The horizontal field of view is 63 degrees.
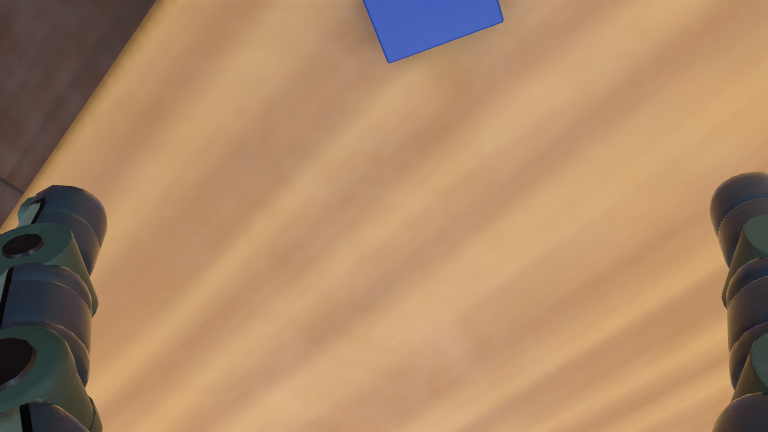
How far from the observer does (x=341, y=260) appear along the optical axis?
306 mm

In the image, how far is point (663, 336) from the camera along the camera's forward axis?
324 millimetres

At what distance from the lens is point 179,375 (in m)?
0.356

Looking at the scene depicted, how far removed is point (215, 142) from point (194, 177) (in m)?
0.022

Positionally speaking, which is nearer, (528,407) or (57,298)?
(57,298)

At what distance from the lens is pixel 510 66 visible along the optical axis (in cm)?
24.9

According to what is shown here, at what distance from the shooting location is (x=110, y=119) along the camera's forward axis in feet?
0.883

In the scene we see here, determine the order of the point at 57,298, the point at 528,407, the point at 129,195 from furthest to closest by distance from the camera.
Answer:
the point at 528,407, the point at 129,195, the point at 57,298

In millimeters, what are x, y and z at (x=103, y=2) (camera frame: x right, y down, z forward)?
(-322, -245, 721)

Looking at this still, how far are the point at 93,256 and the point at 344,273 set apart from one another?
0.740ft

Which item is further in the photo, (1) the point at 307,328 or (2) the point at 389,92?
(1) the point at 307,328

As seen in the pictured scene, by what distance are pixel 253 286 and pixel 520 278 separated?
0.437 feet

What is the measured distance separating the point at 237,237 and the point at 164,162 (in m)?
0.049

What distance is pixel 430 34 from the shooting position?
0.223 metres

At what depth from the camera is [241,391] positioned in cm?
36.1

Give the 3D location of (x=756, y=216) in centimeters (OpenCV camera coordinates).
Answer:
(4.6, 0.0, 7.7)

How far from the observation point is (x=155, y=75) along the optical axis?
0.844ft

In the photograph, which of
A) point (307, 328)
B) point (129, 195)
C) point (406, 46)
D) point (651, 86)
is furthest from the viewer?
point (307, 328)

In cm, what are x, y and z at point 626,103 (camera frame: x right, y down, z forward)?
(9.9, -4.6, 25.5)

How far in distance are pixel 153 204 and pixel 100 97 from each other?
2.12 inches

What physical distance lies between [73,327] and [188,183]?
22.4cm

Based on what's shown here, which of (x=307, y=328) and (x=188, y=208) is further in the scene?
(x=307, y=328)

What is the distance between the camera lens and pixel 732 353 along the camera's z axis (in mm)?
65
